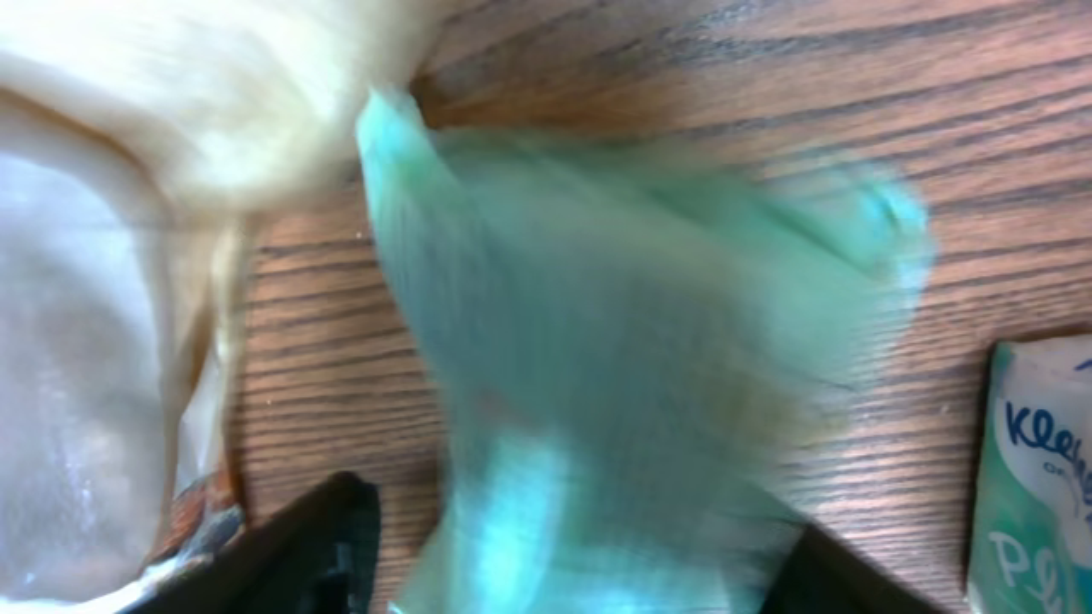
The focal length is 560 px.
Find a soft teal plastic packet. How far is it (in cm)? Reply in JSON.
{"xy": [630, 341], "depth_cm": 11.1}
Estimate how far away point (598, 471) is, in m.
0.122
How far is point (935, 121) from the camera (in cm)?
9.4
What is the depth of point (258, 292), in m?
0.117
